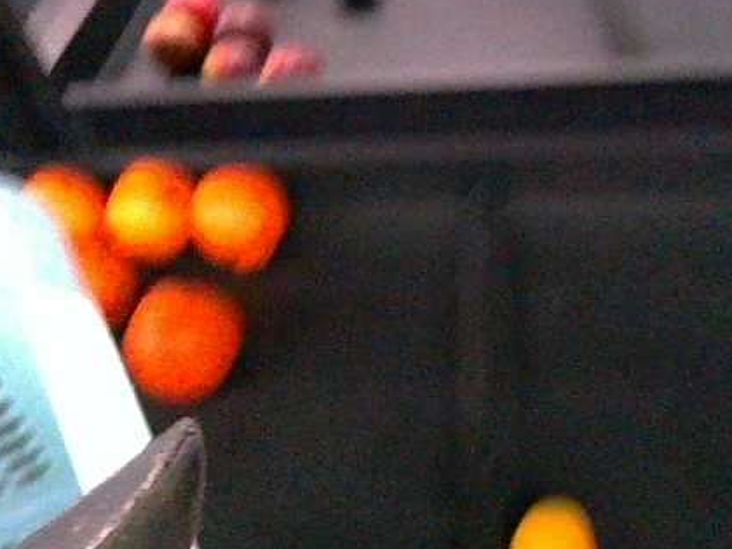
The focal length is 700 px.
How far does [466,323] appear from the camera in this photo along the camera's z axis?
0.65m

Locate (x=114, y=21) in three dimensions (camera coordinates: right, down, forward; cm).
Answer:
(-38.5, -38.9, 111.1)

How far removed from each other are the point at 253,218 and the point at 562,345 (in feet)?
1.05

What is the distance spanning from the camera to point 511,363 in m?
0.61

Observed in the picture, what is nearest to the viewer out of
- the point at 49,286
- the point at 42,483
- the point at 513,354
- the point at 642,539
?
the point at 49,286

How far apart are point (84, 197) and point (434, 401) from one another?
433mm

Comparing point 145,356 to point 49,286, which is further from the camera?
point 145,356

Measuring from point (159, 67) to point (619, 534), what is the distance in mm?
860

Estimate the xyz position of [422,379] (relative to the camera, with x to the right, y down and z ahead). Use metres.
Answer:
(0.051, 0.093, 0.613)

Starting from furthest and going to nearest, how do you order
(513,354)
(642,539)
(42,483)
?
(513,354)
(642,539)
(42,483)

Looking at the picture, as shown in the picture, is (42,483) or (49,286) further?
(42,483)

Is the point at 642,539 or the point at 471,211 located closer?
the point at 642,539

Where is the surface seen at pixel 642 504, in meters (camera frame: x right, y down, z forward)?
(0.211, 0.176, 0.508)

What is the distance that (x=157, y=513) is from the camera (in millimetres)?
84

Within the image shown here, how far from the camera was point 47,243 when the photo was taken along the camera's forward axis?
0.749ft

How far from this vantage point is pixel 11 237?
0.752 ft

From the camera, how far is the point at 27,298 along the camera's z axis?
0.24 meters

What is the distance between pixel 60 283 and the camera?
9.00 inches

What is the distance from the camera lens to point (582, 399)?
57.8 centimetres

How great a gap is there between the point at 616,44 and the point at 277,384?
643 mm

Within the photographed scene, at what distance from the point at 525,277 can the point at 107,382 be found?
519 millimetres

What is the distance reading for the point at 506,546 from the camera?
500mm

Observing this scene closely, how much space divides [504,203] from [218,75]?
431 mm
